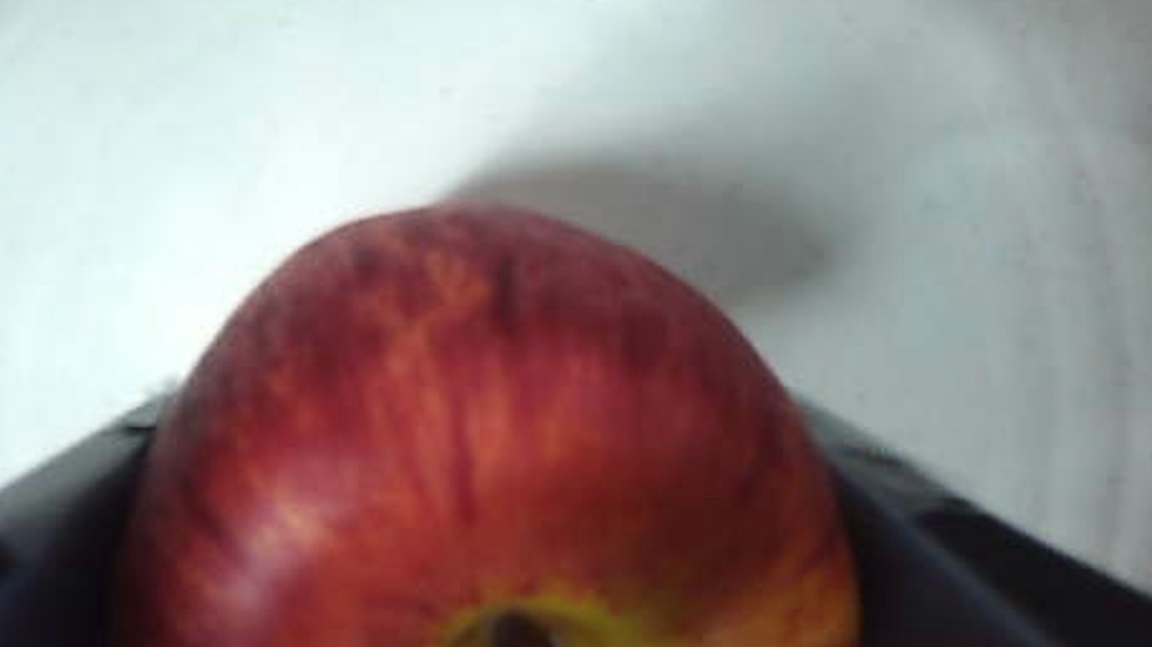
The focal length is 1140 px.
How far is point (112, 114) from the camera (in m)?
0.147
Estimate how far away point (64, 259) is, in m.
0.149
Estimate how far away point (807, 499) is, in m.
0.094
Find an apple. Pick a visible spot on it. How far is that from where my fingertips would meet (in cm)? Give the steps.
Where the fingertips would meet: pixel (479, 421), depth ≈ 13.4 cm
Apple: pixel (473, 468), depth ≈ 8.3 cm
Ahead = object depth - fingertip depth = 8.3 - 13.4 = -5.1 cm
Right of the fingertips ≈ 0.0 cm
Down from the fingertips ≈ -0.6 cm
Straight-line distance = √(ahead² + right² + down²) = √((-5.1)² + 0.0² + (-0.6)²) = 5.1 cm
